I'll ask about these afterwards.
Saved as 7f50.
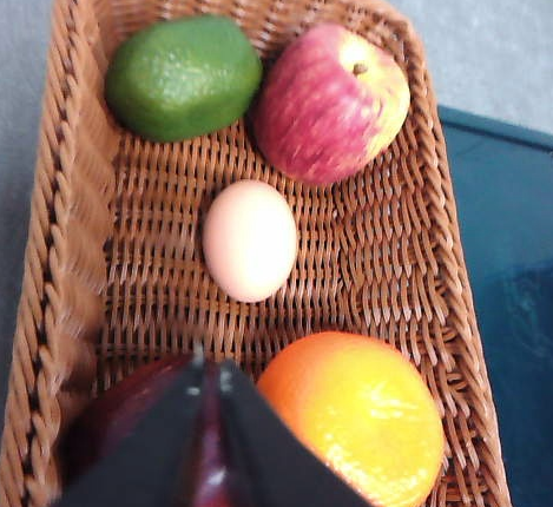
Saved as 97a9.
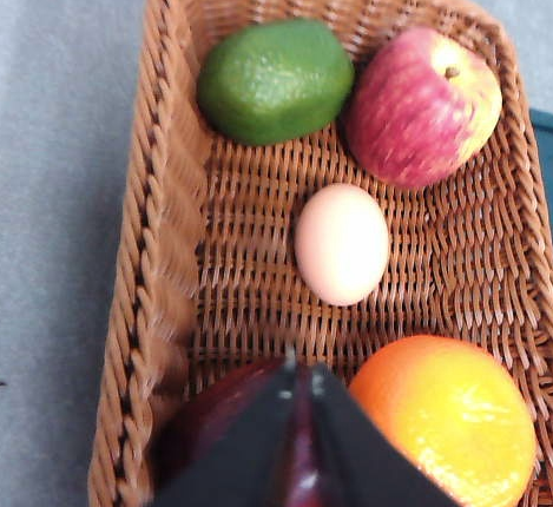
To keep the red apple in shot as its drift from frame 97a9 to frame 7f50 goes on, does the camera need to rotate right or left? left
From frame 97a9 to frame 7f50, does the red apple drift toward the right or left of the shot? left
